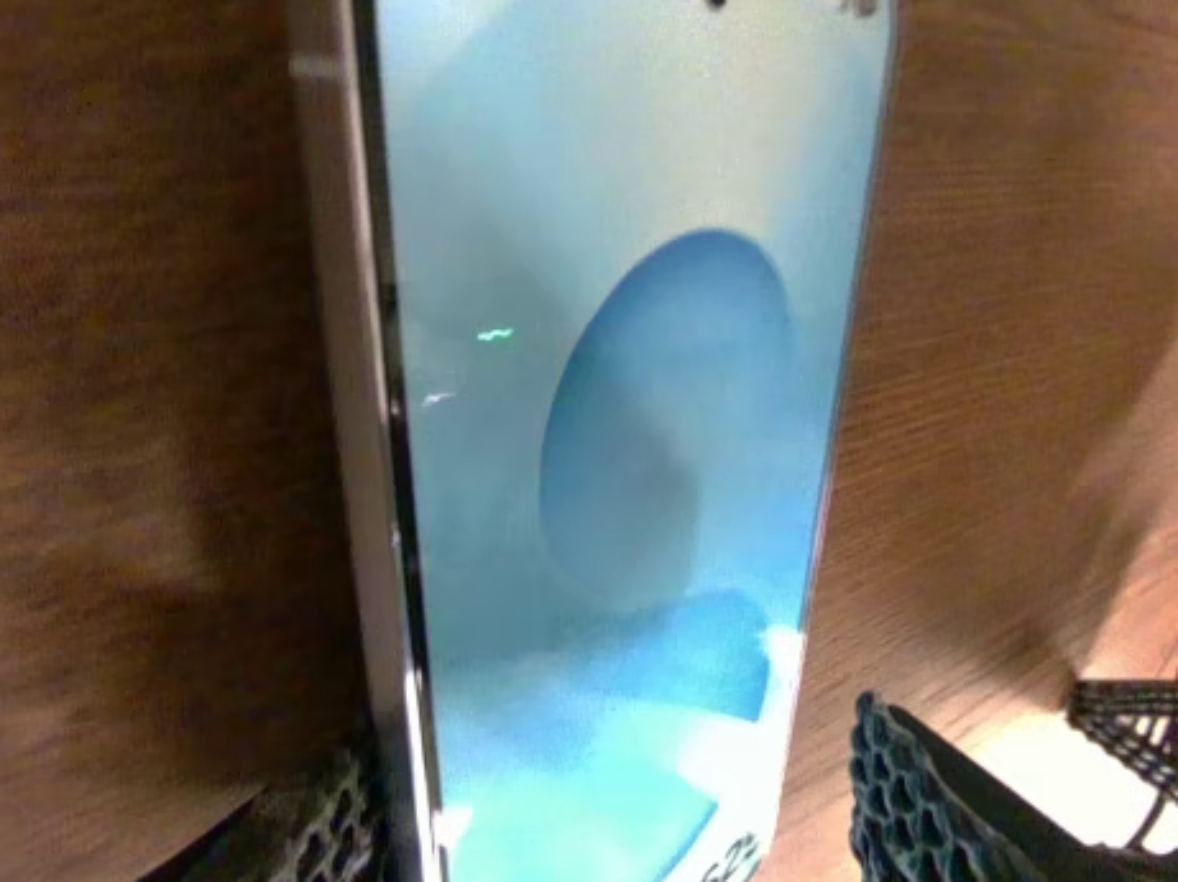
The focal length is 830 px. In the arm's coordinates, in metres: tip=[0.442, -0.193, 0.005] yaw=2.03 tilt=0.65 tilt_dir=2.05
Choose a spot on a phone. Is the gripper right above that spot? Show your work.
Phone: at (594, 157)
Spot straight below the gripper: (587, 707)
Error right in the image: about 0.002 m
Error up in the image: about 0.064 m
Image right, in the arm's axes = (cos(yaw), sin(yaw)) = (cos(2.03), sin(2.03)) = (-0.443, 0.896)
Image up, in the arm's axes = (-sin(yaw), cos(yaw)) = (-0.896, -0.443)
Move = error right * image right + error up * image up = 0.002 * (-0.443, 0.896) + 0.064 * (-0.896, -0.443) = (-0.058, -0.027) m
Target = tip + move = (0.442, -0.193) + (-0.058, -0.027) = (0.384, -0.220) m
Distance to move = sqrt((-0.058)^2 + (-0.027)^2) = 0.064 m
Lined up (within 0.02 m)? 0.064 >= 0.02, so no
